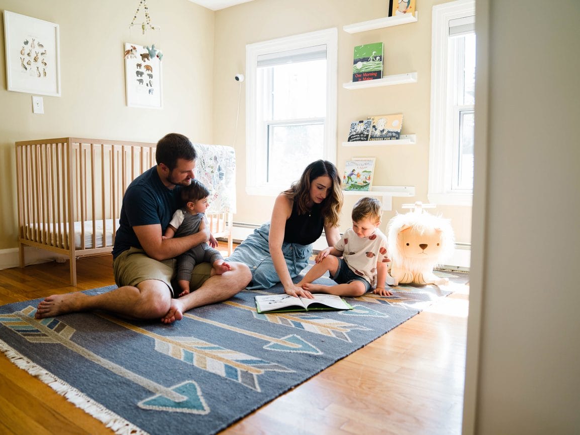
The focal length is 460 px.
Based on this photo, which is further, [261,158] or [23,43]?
[261,158]

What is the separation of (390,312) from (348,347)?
51 centimetres

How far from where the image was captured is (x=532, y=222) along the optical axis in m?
0.75

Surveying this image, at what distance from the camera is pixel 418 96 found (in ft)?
10.4

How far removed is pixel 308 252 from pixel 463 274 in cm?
110

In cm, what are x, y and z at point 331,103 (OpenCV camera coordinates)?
(33, -90, 361)

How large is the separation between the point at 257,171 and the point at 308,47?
116 centimetres

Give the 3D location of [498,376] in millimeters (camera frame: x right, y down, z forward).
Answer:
(361, 275, 787)

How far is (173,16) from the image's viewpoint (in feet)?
12.9

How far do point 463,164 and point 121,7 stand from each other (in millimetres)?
2807

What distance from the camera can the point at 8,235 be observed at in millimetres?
2963

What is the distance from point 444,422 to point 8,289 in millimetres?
2227

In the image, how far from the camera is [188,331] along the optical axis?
1.70 metres

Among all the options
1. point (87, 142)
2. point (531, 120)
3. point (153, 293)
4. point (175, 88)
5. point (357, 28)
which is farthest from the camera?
point (175, 88)

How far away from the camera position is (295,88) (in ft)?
13.1

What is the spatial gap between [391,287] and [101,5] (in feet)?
9.51

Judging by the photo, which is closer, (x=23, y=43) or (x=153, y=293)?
(x=153, y=293)

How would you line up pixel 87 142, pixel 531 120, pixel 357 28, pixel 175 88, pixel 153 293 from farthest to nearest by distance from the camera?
pixel 175 88 > pixel 357 28 > pixel 87 142 > pixel 153 293 > pixel 531 120

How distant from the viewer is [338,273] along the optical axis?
93.3 inches

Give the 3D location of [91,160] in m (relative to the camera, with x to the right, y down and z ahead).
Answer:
(-1.11, -0.32, 2.55)

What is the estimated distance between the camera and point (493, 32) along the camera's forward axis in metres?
0.76

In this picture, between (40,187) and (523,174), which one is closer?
(523,174)

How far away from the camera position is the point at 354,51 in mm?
3380
